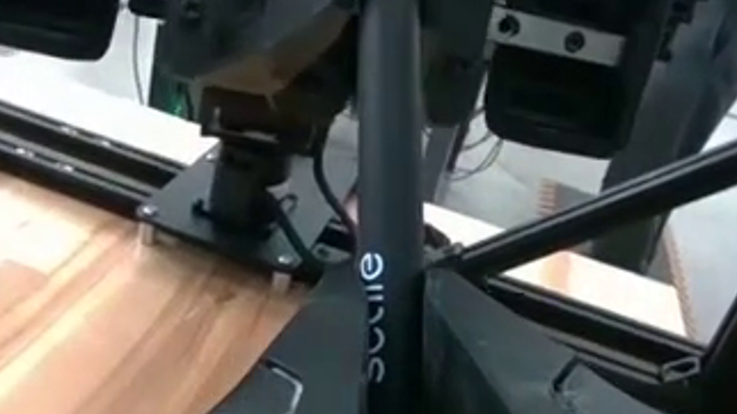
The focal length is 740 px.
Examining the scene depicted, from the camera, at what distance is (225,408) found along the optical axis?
0.067 metres

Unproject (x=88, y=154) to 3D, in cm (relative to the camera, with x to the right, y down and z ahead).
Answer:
(-23.3, -4.4, 60.8)

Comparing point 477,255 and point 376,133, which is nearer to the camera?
point 376,133

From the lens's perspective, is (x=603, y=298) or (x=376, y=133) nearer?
(x=376, y=133)

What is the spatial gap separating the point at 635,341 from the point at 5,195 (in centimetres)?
48.2

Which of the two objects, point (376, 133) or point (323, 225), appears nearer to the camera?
point (376, 133)

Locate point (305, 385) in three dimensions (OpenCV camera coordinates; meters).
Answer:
(-0.006, 0.017, 0.070)

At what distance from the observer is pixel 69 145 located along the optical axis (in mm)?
610

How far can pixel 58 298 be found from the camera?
0.471 m

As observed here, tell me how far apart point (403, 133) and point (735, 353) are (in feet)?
1.468

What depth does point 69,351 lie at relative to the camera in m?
0.434

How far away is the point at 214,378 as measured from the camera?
1.461ft

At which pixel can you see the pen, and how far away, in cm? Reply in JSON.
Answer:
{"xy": [371, 174], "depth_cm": 11.3}

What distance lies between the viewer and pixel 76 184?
0.569 m

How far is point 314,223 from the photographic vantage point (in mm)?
561

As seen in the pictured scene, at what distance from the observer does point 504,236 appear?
20.39 inches

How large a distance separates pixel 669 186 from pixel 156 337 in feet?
1.073
